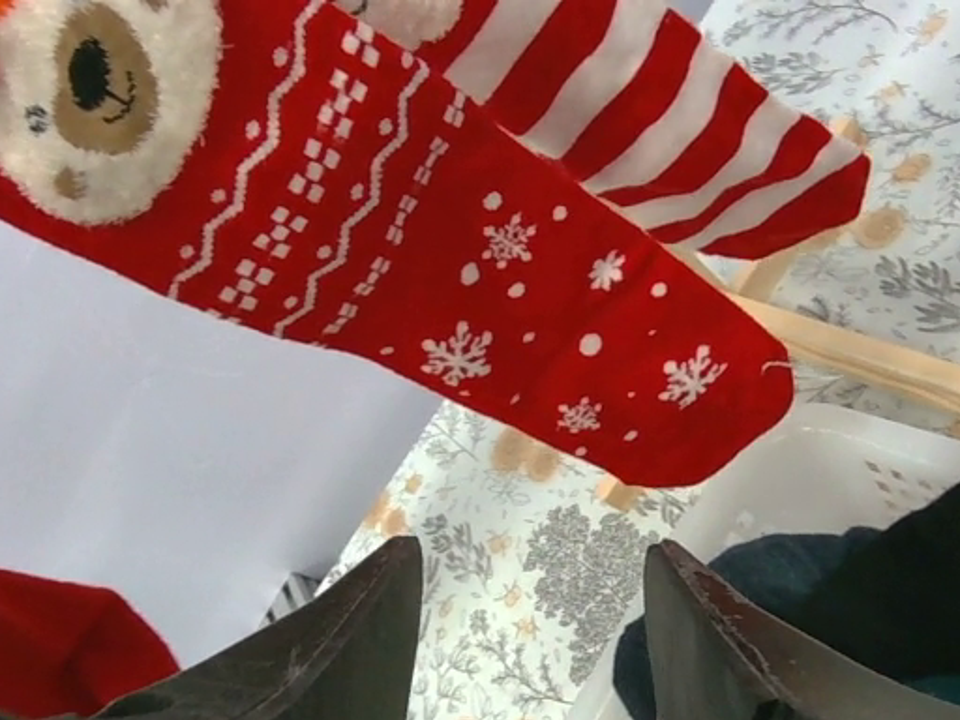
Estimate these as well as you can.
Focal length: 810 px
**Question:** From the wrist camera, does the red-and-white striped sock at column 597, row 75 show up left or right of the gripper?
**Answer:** right

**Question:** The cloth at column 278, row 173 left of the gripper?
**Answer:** yes

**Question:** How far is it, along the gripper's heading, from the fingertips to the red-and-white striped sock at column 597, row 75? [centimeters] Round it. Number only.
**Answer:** 14

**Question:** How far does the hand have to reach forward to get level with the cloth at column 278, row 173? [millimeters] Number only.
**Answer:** 92

